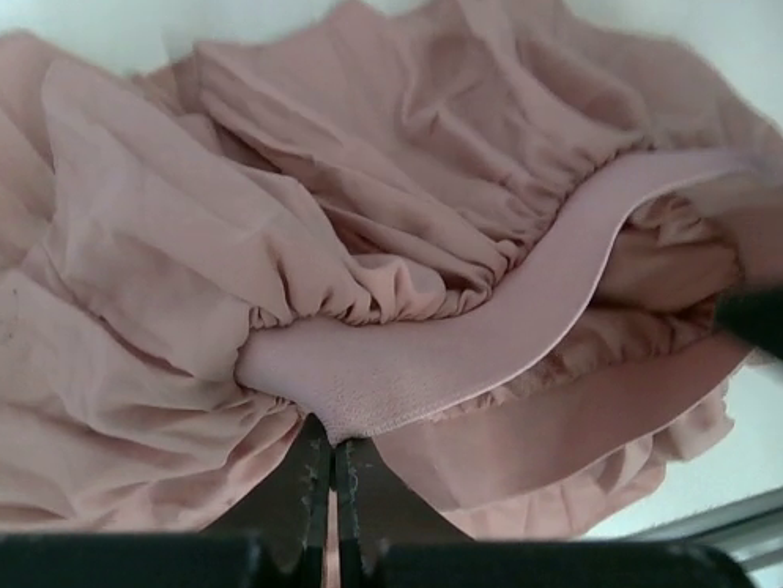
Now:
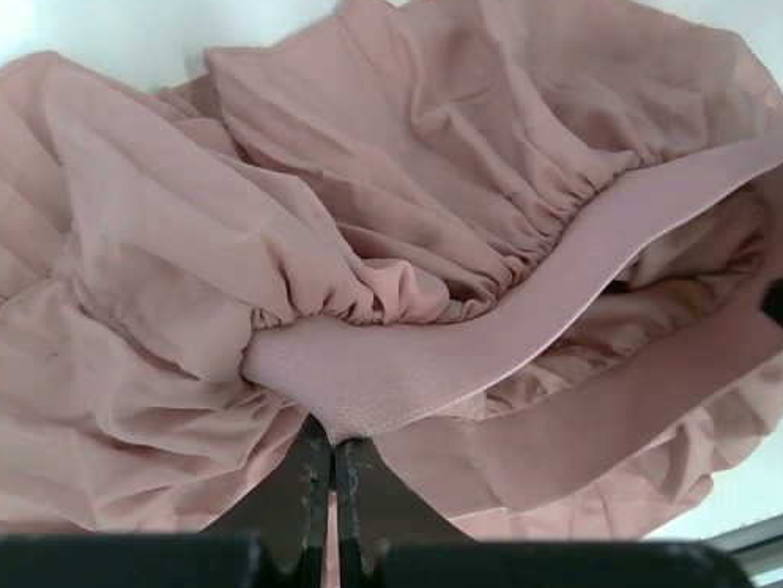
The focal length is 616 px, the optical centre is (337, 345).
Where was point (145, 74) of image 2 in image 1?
[120, 58]
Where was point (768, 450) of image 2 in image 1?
[720, 441]
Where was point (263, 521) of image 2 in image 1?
on the gripper
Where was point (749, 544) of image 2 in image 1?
[700, 531]
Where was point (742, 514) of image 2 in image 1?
[695, 503]
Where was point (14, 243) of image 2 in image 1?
out of view
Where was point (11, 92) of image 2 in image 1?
out of view
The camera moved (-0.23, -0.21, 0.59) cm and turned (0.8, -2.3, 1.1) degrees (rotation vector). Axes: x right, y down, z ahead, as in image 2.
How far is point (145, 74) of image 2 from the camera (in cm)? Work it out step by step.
Match in image 1: (120, 58)
Lens distortion: small
Without the rotation = (120, 58) rotated by (-0.8, 2.3, -1.1) degrees = (143, 76)
Shift in x = 143 - 145 = -2 px, too small to triangulate
Estimated depth ≈ 28.6 cm
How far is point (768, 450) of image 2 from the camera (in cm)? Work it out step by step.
Match in image 1: (720, 441)
Lens distortion: too large to triangulate
Estimated depth ≈ 37.4 cm
